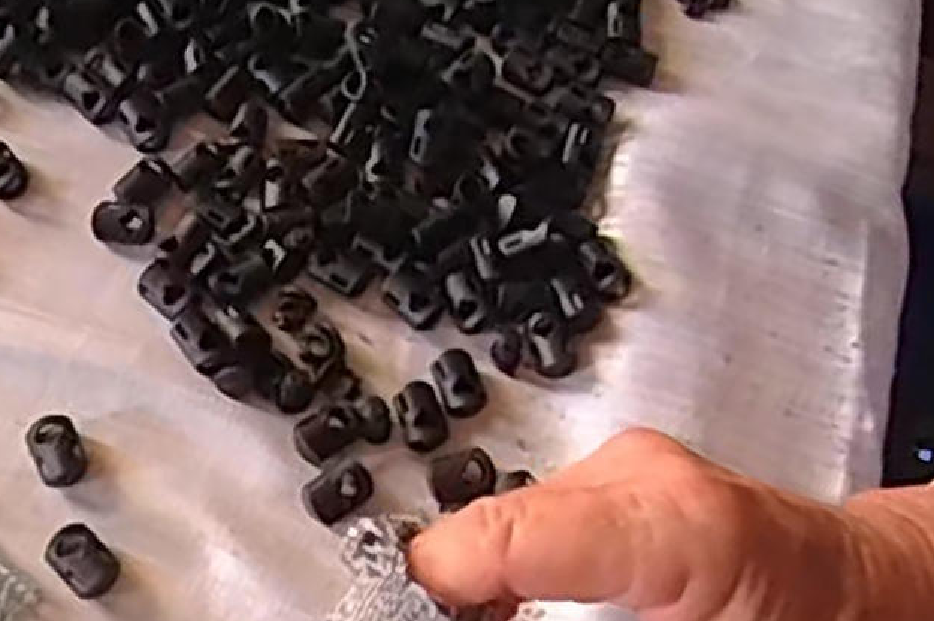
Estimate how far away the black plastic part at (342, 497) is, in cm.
33.9
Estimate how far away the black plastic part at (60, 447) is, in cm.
34.1
